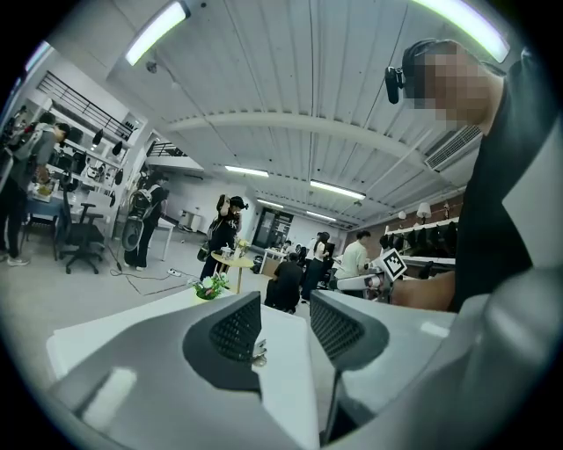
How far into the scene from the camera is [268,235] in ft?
14.683

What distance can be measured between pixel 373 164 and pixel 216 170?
4.349m

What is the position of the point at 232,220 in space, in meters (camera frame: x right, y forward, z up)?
(-0.738, 1.864, 0.087)

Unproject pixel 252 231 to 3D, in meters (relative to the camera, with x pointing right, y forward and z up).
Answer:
(-1.093, 4.551, -0.191)

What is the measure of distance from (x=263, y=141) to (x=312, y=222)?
116.77 inches

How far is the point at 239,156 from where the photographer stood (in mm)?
3135

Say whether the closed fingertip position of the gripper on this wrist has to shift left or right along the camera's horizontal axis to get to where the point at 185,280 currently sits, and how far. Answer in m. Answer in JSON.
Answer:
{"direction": "left", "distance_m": 1.597}

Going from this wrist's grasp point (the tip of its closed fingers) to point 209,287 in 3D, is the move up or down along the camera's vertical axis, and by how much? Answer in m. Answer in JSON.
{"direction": "down", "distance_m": 0.170}

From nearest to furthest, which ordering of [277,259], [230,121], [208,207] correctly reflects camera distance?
[230,121] < [277,259] < [208,207]

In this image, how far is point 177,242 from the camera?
3.409 meters

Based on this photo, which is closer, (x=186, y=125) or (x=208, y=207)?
(x=186, y=125)

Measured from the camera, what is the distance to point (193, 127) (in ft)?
6.460

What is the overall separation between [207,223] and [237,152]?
262.7 cm

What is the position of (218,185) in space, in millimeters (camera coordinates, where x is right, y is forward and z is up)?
(-2265, 4282, 1411)

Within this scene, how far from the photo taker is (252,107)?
1.587 metres

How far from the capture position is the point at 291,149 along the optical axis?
2.409 metres

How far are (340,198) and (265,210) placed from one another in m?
2.496

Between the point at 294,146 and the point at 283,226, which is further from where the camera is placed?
the point at 283,226

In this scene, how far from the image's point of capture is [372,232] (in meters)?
3.838

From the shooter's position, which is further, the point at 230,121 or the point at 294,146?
the point at 294,146

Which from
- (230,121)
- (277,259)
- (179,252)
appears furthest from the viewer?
(277,259)

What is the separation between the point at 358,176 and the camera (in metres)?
2.479

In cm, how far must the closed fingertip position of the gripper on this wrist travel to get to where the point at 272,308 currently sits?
69.6

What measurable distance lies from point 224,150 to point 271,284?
327.4cm

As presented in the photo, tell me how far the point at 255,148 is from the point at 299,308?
3.418m

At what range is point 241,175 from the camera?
4046 mm

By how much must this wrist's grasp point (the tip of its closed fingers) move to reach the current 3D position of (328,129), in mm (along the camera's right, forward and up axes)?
(577, 1350, 1311)
